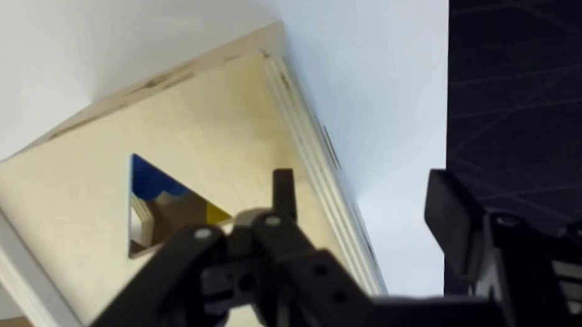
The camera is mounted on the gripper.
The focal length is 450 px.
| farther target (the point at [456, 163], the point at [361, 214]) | The point at [456, 163]. |
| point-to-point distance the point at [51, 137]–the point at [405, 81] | 0.214 m. |
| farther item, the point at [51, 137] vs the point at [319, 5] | The point at [319, 5]. |
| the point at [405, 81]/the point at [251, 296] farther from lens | The point at [405, 81]. |
